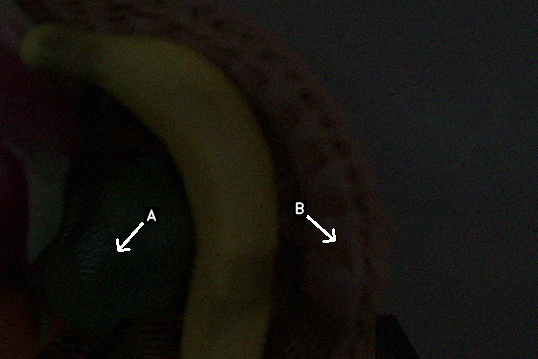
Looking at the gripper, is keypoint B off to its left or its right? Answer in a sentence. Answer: Keypoint B is positioned to the gripper's right.
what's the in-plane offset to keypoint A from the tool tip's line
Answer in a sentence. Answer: Aligning the claw with keypoint A in the end effector's frame takes 61 mm to the left and 28 mm up.
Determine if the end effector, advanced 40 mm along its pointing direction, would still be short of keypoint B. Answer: no
